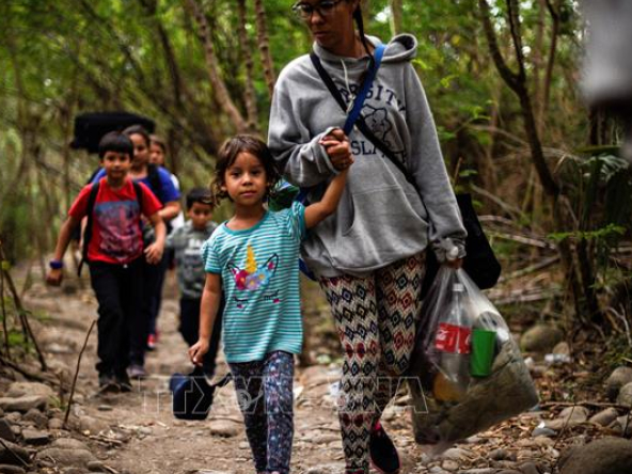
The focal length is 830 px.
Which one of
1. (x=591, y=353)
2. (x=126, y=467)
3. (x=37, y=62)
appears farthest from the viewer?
(x=37, y=62)

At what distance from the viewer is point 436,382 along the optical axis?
134 inches

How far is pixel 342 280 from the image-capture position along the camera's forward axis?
10.7ft

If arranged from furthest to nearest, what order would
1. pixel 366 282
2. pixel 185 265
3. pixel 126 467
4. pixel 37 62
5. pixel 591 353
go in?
1. pixel 37 62
2. pixel 185 265
3. pixel 591 353
4. pixel 126 467
5. pixel 366 282

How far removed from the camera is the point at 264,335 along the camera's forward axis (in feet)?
10.9

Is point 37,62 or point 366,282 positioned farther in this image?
point 37,62

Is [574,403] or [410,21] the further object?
[410,21]

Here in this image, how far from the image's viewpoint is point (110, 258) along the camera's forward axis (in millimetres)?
5479

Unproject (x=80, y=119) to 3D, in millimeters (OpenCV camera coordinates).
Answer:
(-1918, -961, 6716)

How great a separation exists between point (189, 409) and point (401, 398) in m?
2.17

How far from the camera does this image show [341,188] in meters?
3.21

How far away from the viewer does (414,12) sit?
233 inches

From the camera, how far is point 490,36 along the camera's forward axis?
4.82m

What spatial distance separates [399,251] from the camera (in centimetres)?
325

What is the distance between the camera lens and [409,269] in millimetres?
3353

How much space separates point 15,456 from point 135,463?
729mm

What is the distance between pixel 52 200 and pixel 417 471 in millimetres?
10216

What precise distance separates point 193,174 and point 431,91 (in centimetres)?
681

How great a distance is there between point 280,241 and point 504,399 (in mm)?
1081

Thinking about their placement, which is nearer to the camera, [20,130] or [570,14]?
[570,14]

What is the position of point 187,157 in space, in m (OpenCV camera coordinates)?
(-2.07, -1.28, 13.31)

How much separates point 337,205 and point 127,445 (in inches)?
80.6

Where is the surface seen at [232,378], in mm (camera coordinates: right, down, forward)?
(-350, 591, 3468)
